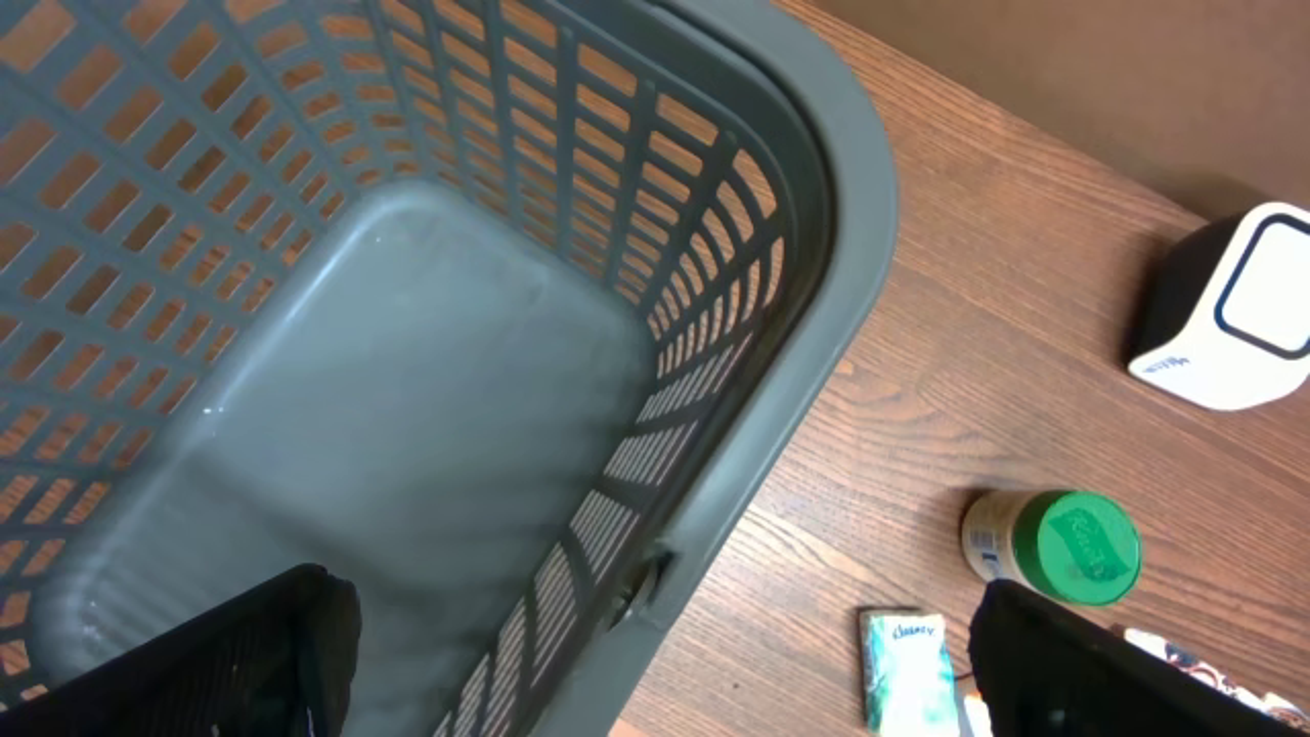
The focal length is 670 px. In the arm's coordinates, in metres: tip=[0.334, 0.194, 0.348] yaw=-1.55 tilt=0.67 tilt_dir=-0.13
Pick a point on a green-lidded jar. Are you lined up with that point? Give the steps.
Green-lidded jar: pixel (1044, 539)
Spot straight below the gripper: (617, 561)
Gap right in the picture ≈ 0.259 m
Gap up in the picture ≈ -0.003 m
Picture right, in the arm's axes = (cos(yaw), sin(yaw)) = (cos(-1.55), sin(-1.55)) = (0.021, -1.000)
Picture up, in the arm's axes = (-sin(yaw), cos(yaw)) = (1.000, 0.021)
Move = gap right · picture right + gap up · picture up = 0.259 · (0.021, -1.000) + (-0.003) · (1.000, 0.021) = (0.002, -0.259) m
Goal = tip + move = (0.334, 0.194) + (0.002, -0.259) = (0.336, -0.065) m
Length of the move = √(0.002² + (-0.259)²) = 0.259 m
Lined up (within 0.02 m)? 0.259 ≥ 0.02, so no
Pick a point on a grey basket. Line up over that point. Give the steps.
Grey basket: pixel (535, 203)
Spot straight below the gripper: (617, 561)
Gap right in the picture ≈ -0.040 m
Gap up in the picture ≈ 0.186 m
Picture right, in the arm's axes = (cos(yaw), sin(yaw)) = (cos(-1.55), sin(-1.55)) = (0.021, -1.000)
Picture up, in the arm's axes = (-sin(yaw), cos(yaw)) = (1.000, 0.021)
Move = gap right · picture right + gap up · picture up = -0.040 · (0.021, -1.000) + 0.186 · (1.000, 0.021) = (0.185, 0.044) m
Goal = tip + move = (0.334, 0.194) + (0.185, 0.044) = (0.519, 0.238) m
Length of the move = √(0.185² + 0.044²) = 0.190 m
Lined up before the move (within 0.02 m)? 0.190 ≥ 0.02, so no
